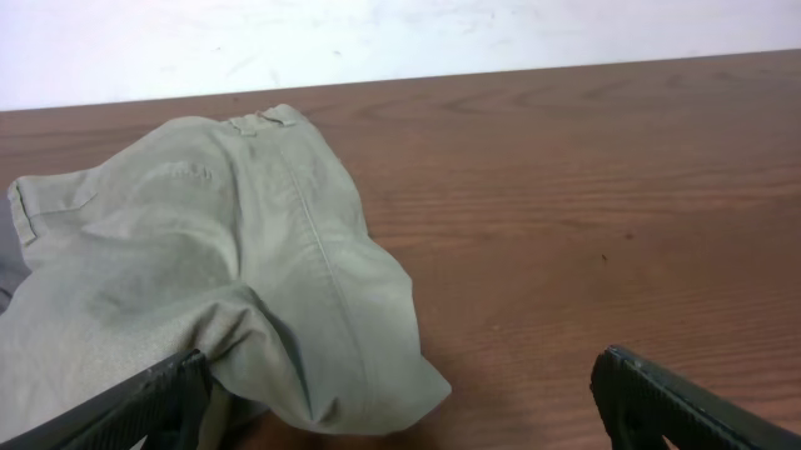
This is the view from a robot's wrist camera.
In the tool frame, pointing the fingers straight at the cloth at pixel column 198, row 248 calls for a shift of 11.1cm to the left and 3.5cm down.
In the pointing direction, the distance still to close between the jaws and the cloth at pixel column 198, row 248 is 12.1cm.
